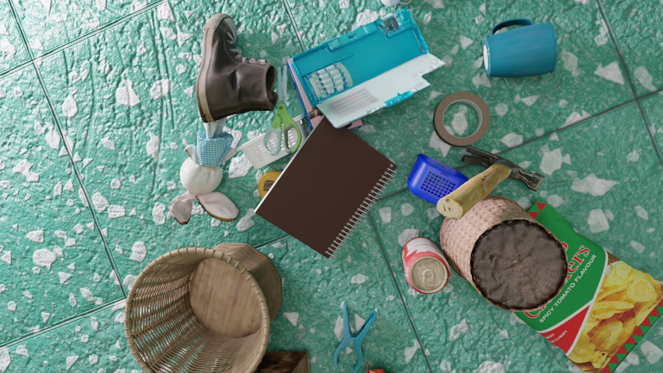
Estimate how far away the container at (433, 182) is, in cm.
80.1
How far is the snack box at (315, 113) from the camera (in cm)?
84.4
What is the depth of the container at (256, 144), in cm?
84.7
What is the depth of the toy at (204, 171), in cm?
84.4
